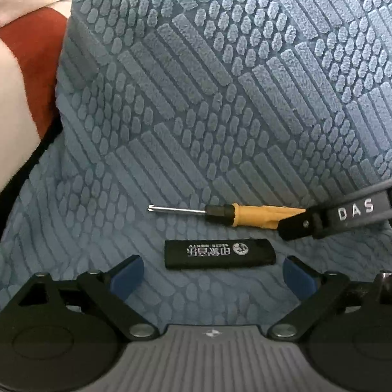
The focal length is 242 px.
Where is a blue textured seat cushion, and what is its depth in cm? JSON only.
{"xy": [214, 113], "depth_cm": 17.2}
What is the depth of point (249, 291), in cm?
16.2
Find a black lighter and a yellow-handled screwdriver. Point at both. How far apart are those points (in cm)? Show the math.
Black lighter: at (219, 255), depth ~ 17.4 cm
Yellow-handled screwdriver: at (247, 214), depth ~ 19.6 cm
Offset in the image plane ~ 3.6 cm
Depth offset = 19.6 - 17.4 = 2.2 cm
Distance = sqrt(offset in the image plane**2 + depth offset**2) = sqrt(3.6**2 + 2.2**2) = 4.2 cm
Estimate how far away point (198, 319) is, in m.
0.14
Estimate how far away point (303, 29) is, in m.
0.13
